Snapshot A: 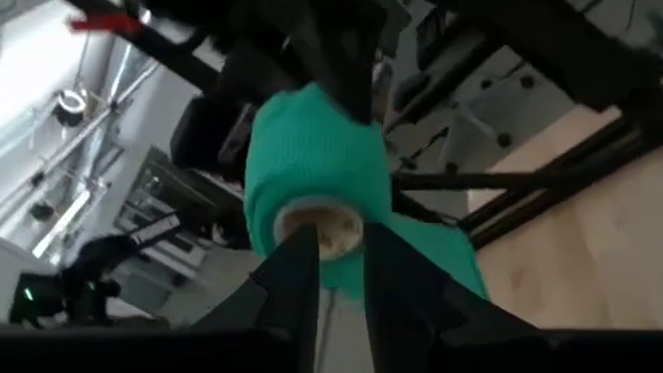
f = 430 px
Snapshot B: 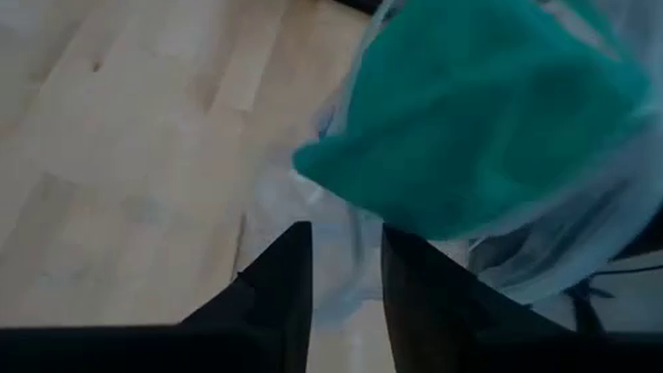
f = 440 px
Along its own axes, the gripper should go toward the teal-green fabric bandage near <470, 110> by 2.4 centimetres to the right and 3.5 centimetres up.
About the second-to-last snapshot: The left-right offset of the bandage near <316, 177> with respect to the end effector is 0.5 centimetres to the left.
